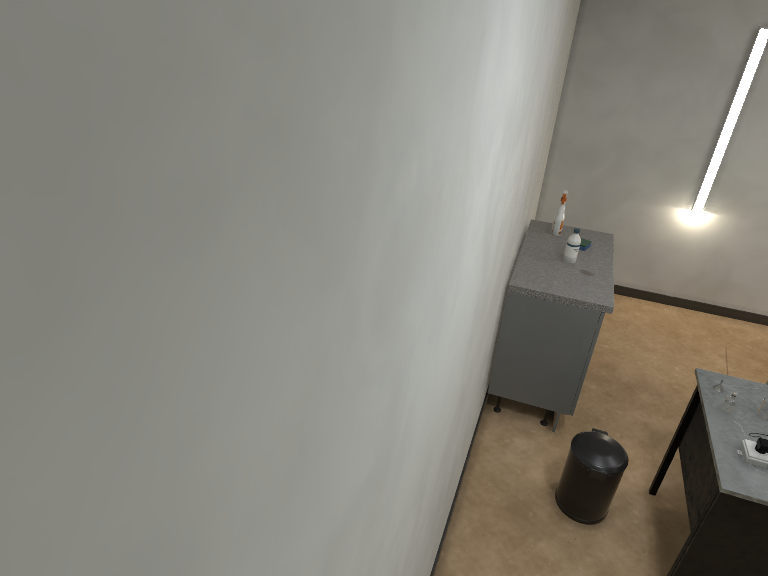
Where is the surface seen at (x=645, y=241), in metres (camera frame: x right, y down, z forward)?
(2.010, -0.357, 4.078)

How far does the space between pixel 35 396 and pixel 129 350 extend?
0.05m

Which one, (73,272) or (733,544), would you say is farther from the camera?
(733,544)

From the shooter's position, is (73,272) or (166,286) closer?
(73,272)

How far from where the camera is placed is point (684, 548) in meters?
2.03

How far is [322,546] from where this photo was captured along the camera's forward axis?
1.981 feet

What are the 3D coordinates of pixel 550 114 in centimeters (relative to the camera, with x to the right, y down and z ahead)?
(97.0, -101.1, 309.0)

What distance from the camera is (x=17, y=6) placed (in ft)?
0.53

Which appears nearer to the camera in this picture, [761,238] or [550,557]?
[550,557]

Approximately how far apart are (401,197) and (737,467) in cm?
189.3

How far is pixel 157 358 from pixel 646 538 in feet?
9.15

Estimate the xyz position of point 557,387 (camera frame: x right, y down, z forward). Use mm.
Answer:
(929, 533, 2840)

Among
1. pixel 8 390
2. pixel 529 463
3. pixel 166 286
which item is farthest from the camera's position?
pixel 529 463

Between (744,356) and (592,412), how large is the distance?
4.635ft

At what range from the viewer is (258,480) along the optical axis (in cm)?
40.2

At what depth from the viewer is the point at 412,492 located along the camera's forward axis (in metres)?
1.18

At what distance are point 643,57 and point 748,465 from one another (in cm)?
275.7

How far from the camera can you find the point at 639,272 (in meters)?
4.21

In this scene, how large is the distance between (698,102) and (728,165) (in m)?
0.49

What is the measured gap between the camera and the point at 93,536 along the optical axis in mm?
245

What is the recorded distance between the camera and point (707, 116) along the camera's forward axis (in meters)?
3.55

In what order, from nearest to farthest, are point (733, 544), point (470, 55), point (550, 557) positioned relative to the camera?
1. point (470, 55)
2. point (733, 544)
3. point (550, 557)

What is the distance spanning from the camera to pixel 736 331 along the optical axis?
12.986 feet
